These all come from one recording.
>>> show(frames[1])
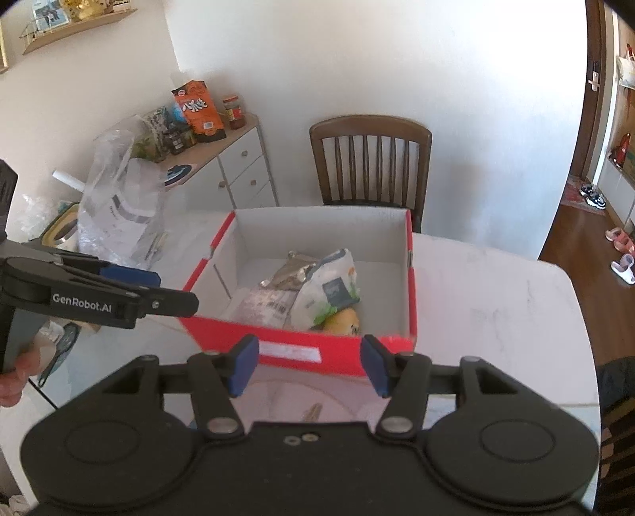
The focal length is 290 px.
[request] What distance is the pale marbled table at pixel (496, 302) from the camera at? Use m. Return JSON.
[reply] {"value_m": 0.395}
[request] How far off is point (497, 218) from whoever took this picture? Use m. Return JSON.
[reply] {"value_m": 1.063}
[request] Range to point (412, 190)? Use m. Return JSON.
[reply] {"value_m": 1.087}
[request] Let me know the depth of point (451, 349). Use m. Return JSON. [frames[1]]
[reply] {"value_m": 0.360}
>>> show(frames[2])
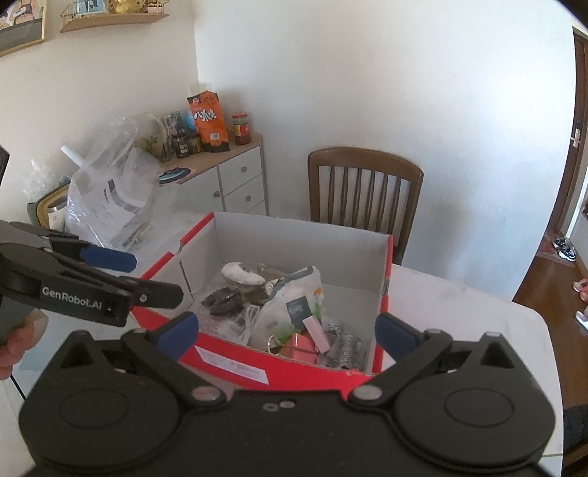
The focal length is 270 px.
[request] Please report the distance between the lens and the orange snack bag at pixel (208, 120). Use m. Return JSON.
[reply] {"value_m": 0.994}
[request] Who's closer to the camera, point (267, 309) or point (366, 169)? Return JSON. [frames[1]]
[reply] {"value": "point (267, 309)"}
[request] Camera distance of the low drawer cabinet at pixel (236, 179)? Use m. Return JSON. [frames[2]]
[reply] {"value_m": 1.076}
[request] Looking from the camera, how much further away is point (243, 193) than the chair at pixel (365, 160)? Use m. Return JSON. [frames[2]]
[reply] {"value_m": 0.164}
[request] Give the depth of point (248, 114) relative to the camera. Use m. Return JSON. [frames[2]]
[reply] {"value_m": 1.124}
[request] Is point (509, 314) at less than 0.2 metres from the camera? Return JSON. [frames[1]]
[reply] {"value": false}
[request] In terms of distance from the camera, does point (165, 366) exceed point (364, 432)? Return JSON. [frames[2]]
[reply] {"value": true}
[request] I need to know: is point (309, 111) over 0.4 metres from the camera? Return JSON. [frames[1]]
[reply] {"value": true}
